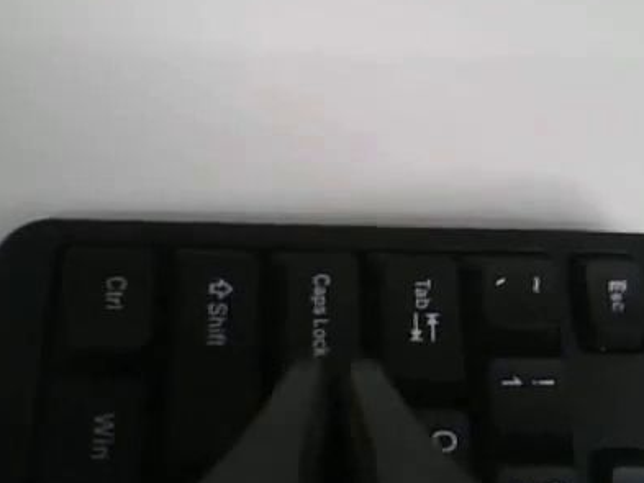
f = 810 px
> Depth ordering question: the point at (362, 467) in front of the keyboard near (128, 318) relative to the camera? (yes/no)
yes
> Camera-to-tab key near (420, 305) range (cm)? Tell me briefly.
Looks like 15.0 cm.
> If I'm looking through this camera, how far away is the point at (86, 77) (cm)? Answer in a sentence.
I'd say 17.9 cm.
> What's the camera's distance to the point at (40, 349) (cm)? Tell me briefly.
14.4 cm from the camera.
